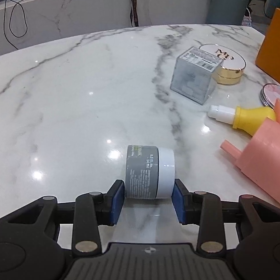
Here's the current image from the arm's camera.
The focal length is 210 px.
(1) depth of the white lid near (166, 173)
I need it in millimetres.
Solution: 140 mm
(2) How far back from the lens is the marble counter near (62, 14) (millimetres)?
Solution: 997 mm
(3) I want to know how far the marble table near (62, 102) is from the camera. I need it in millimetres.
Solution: 233 mm
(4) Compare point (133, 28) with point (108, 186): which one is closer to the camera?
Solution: point (108, 186)
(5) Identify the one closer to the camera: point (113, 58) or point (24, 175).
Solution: point (24, 175)
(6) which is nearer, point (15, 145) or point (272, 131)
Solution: point (272, 131)
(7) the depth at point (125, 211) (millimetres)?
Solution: 162 mm
